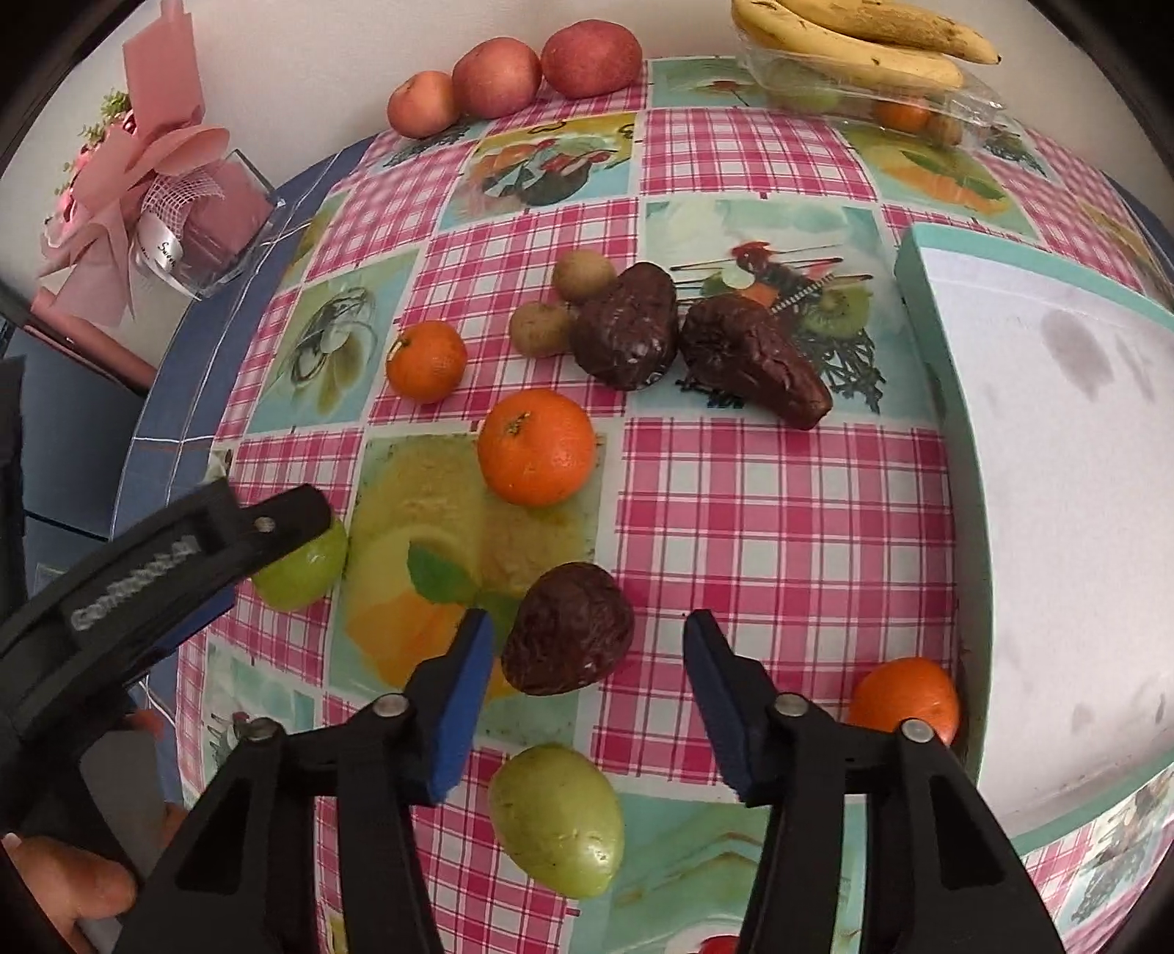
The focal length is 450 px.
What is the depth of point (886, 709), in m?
0.090
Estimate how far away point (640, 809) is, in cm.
12.1
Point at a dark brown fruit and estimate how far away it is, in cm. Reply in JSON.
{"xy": [572, 624], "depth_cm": 11.8}
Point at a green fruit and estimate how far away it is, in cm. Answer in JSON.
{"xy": [556, 816], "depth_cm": 9.7}
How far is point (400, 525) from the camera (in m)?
0.173
